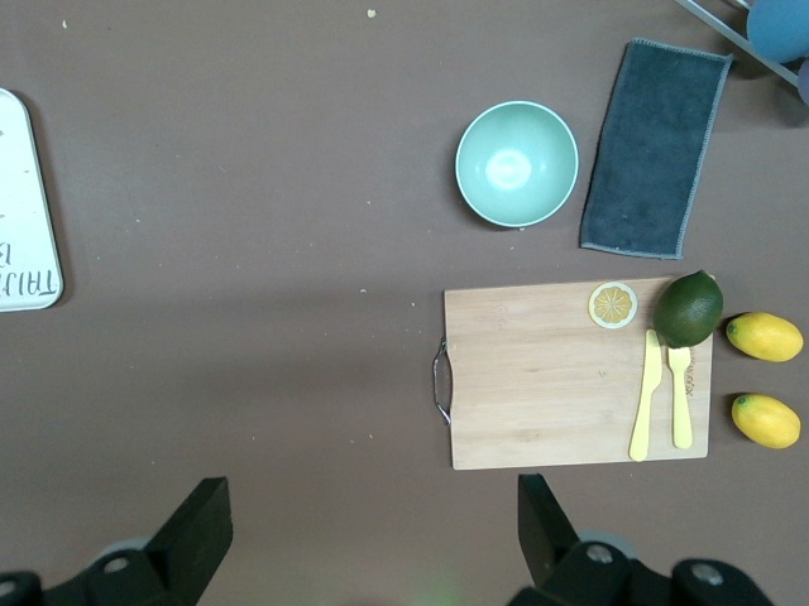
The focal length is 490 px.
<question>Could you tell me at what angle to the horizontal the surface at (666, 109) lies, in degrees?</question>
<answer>1</answer>
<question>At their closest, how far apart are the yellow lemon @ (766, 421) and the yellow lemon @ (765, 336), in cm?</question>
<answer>4.6</answer>
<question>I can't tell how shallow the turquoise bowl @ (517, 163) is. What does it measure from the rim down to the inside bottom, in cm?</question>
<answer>3.4</answer>
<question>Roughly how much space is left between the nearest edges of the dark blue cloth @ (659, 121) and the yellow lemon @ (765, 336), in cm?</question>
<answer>9.6</answer>
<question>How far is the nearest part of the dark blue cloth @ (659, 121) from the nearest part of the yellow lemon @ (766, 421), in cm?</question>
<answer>18.5</answer>
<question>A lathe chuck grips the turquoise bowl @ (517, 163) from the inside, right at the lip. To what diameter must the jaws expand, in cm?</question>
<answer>12.5</answer>
